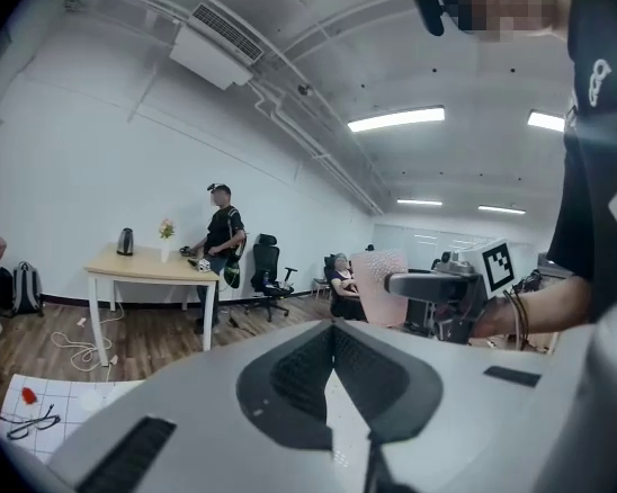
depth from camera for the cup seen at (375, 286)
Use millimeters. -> 215 millimeters
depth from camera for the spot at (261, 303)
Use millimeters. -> 2655 millimeters
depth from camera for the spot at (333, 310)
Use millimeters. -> 2200 millimeters
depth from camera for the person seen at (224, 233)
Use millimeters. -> 1751 millimeters
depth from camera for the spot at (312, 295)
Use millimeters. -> 3838 millimeters
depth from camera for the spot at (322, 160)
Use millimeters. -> 2942 millimeters
